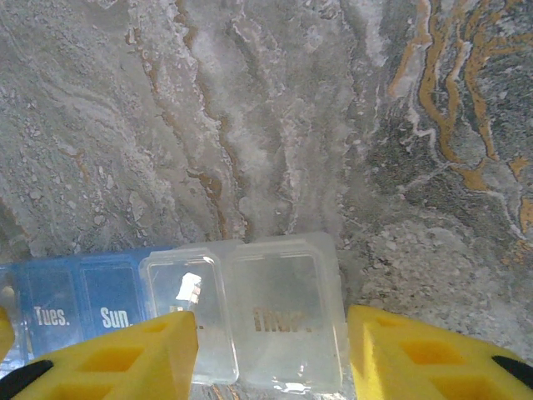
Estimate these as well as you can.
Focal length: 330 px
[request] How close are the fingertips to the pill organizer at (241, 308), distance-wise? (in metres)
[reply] The pill organizer at (241, 308) sits 0.011 metres from the gripper's fingertips.
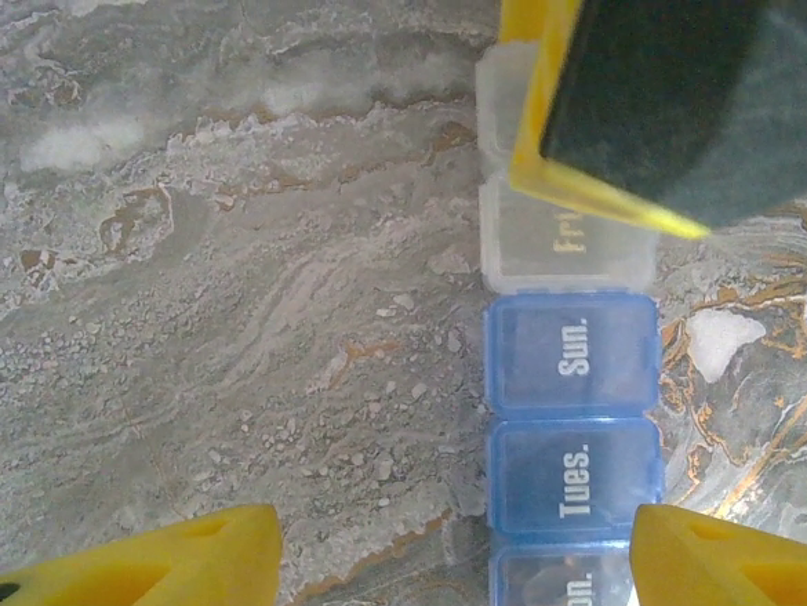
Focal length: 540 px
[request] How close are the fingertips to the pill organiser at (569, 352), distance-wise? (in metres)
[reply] The pill organiser at (569, 352) sits 0.051 metres from the gripper's fingertips.
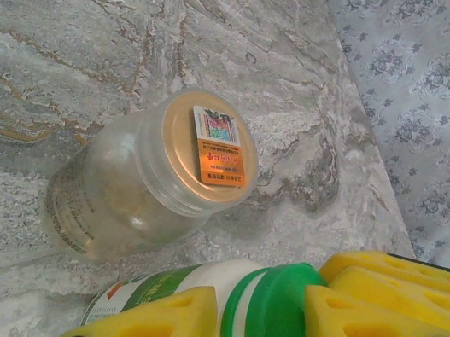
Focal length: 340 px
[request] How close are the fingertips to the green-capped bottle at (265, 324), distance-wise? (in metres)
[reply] The green-capped bottle at (265, 324) sits 0.009 metres from the gripper's fingertips.
